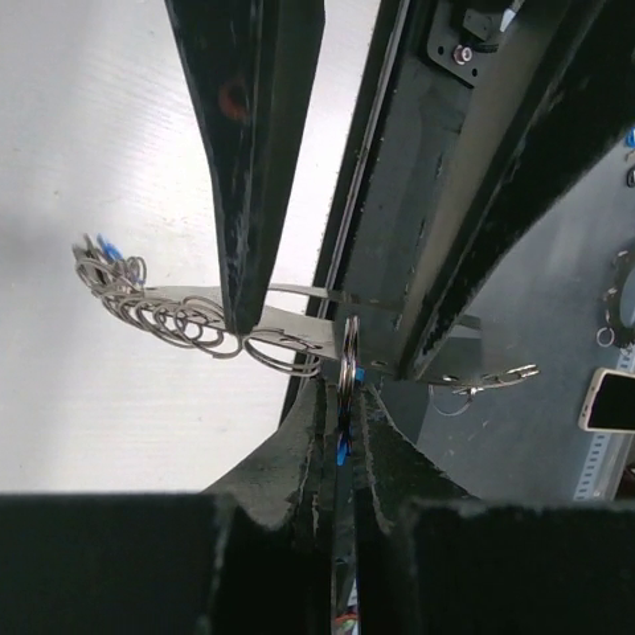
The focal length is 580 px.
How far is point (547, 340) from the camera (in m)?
0.612
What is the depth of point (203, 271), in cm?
36.2
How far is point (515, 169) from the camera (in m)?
0.083
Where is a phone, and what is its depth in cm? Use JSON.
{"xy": [619, 393], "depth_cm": 72.3}
